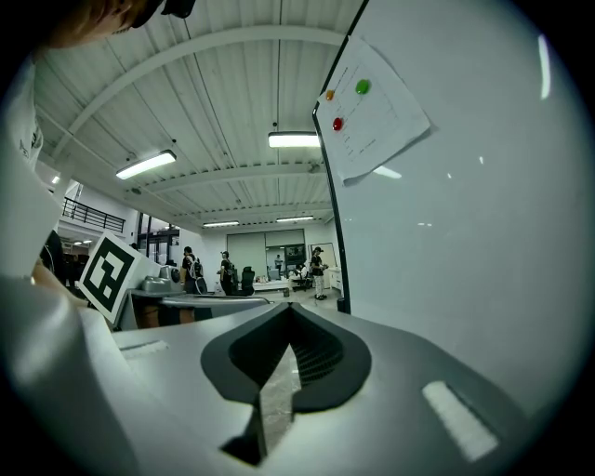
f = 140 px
Relative to the camera, the point at (394, 313) sits at a depth of 0.17 metres.
A string stretched from the point at (394, 313) to the point at (300, 179) would measure 2.93 metres.
As far as I can tell, the point at (238, 136) is 1.56 metres from the camera.
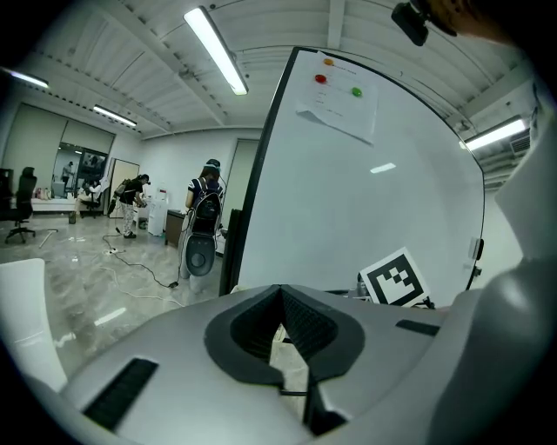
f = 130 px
Relative to the camera, the point at (298, 214) sits at a depth of 0.27 metres.
A string stretched from the point at (171, 262) to the point at (278, 175) would measure 2.59 metres.
As far as I can tell, the point at (175, 190) is 2.64 metres from the camera.
